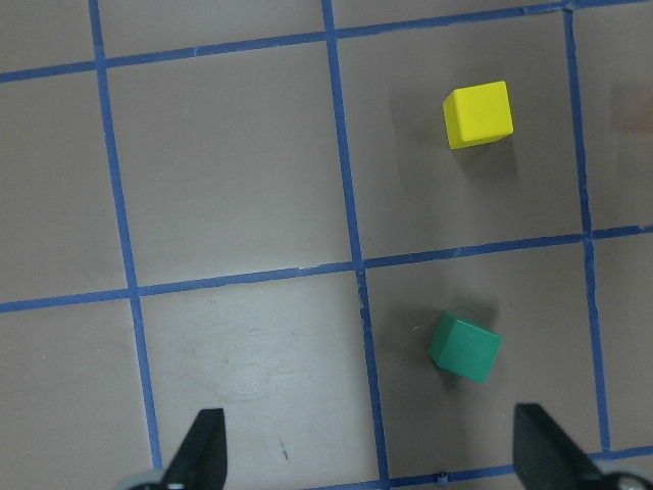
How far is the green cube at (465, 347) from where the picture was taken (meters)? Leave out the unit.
0.451

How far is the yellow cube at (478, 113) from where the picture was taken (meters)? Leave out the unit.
0.443

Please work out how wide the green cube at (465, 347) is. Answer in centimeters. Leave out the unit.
6.4

